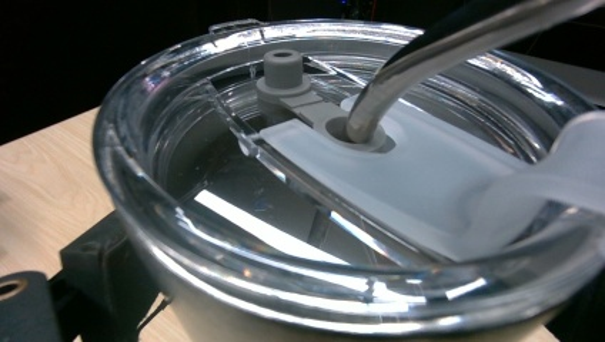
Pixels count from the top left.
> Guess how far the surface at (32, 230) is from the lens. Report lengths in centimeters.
34.5
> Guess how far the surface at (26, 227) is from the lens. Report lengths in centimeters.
34.8
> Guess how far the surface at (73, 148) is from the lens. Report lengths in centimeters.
45.7
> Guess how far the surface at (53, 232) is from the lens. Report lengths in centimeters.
34.2
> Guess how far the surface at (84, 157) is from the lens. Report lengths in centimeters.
44.3
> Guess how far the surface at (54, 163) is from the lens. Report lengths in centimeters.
43.1
